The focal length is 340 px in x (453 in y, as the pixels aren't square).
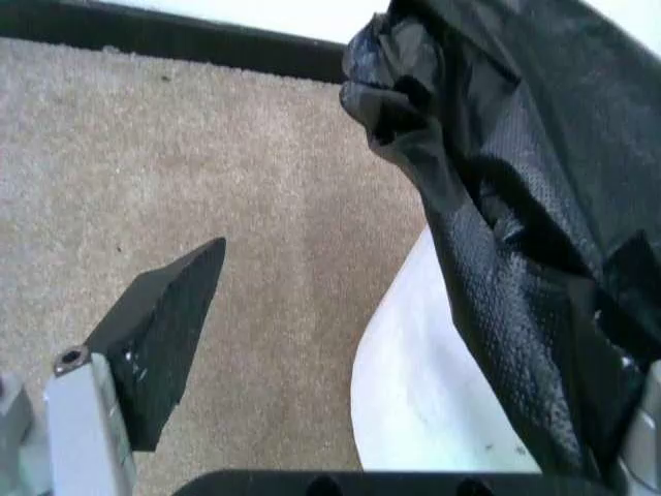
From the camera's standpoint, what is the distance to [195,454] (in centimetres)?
31.2

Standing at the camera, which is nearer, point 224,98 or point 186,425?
point 186,425

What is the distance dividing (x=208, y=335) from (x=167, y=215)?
122mm

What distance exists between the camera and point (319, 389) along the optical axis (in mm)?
363

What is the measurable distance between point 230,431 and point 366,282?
20.4 cm

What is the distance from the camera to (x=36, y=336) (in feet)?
1.023

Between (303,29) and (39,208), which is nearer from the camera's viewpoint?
(39,208)

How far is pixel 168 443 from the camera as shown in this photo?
30.9 centimetres

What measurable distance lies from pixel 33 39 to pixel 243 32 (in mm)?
264

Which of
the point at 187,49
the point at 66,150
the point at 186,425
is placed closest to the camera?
the point at 186,425

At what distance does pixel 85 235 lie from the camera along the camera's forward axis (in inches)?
14.02

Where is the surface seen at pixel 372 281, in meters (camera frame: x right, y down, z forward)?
(0.057, 0.027, 0.430)

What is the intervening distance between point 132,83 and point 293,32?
0.745ft

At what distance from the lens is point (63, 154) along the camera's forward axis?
382mm

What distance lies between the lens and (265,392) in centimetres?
34.8

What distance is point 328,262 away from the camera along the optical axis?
422 mm

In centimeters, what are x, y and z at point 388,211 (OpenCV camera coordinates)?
(8.8, -4.5, 48.0)

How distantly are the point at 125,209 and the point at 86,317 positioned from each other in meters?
0.100

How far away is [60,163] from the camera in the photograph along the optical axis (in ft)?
1.236

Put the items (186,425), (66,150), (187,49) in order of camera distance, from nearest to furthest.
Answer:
1. (186,425)
2. (66,150)
3. (187,49)

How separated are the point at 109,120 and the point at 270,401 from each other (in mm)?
329

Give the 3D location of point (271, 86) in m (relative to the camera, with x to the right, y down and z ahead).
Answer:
(-0.087, -0.191, 0.504)

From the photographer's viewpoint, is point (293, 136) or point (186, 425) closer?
point (186, 425)
